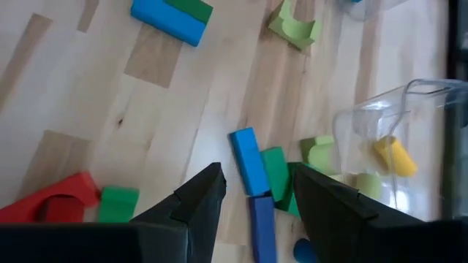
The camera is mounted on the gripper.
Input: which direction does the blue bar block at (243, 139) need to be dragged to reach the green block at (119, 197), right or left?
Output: left
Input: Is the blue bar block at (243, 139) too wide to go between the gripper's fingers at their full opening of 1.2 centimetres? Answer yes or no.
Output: yes
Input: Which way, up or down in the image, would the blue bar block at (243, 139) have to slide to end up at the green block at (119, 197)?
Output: down
